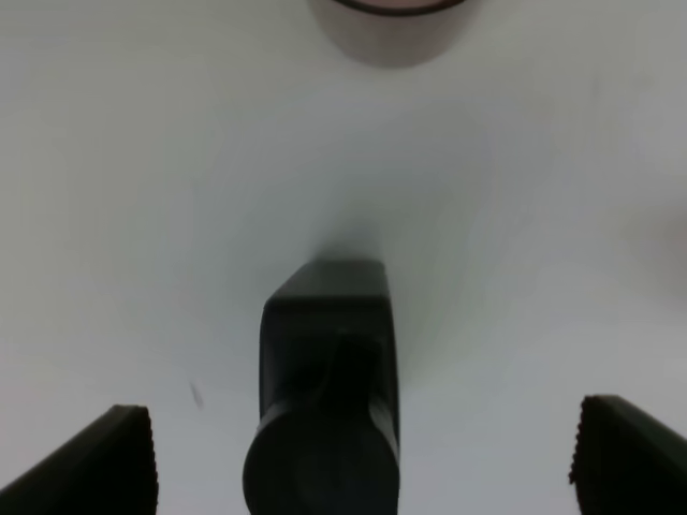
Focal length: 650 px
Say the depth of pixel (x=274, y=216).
24.3 centimeters

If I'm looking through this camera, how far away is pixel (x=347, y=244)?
24.2 centimeters

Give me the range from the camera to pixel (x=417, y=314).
24.4 centimeters

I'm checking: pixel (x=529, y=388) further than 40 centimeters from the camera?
nope

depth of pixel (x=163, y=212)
24.5 centimeters

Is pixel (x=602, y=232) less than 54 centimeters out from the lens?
yep

